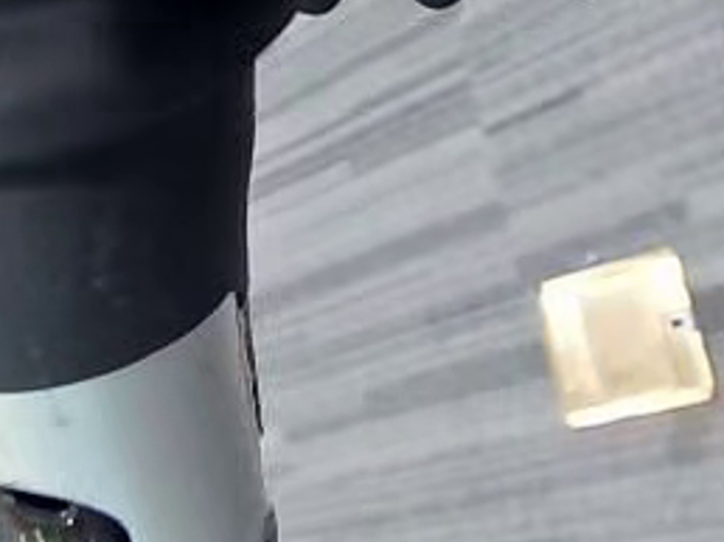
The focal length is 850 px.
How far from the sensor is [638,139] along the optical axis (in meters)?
0.66

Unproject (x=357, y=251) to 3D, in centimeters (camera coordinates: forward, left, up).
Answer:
(81.5, 0.4, 2.1)

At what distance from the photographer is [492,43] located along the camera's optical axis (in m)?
0.76

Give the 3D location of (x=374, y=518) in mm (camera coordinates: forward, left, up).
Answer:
(756, -11, -210)

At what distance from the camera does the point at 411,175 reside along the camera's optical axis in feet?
2.59

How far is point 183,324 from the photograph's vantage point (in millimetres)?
65

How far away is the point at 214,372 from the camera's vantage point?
71mm

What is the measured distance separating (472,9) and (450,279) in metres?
0.26

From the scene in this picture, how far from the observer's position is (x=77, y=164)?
52 millimetres

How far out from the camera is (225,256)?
0.219ft

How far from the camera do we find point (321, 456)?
80.3 cm

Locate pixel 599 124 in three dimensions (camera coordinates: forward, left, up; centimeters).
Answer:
(68.0, -19.2, 11.9)

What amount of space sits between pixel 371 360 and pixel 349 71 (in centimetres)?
29.9

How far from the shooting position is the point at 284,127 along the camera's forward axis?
35.72 inches

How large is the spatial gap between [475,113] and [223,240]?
71.4 centimetres
